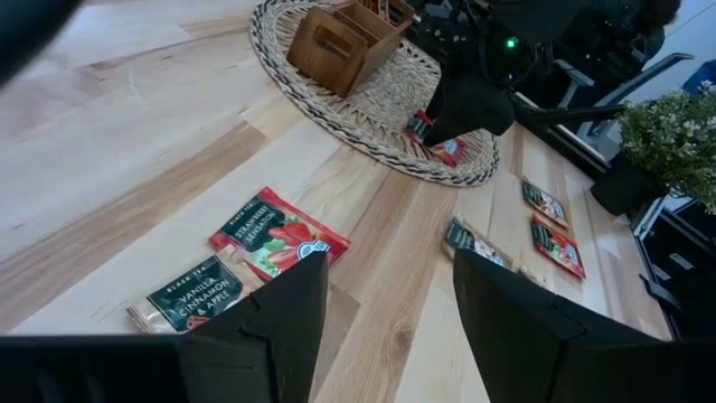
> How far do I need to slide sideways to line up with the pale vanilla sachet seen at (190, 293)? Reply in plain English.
10.2 centimeters to the left to line up with the pale vanilla sachet seen at (190, 293).
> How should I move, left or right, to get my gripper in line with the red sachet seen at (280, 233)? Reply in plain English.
Left!
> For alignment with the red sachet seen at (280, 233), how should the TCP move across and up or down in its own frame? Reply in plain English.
The sideways and vertical offset from the gripper's axis to the red sachet seen at (280, 233) is 6.6 centimeters to the left and 4.9 centimeters down.
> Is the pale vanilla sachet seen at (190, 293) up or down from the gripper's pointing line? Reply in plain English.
To aim directly at the pale vanilla sachet seen at (190, 293), the end effector must shift, in its own frame, down.
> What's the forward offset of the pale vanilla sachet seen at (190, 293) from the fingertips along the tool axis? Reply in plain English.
Around 7.0 centimeters forward.
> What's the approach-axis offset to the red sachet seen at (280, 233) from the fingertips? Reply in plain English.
13.1 centimeters.
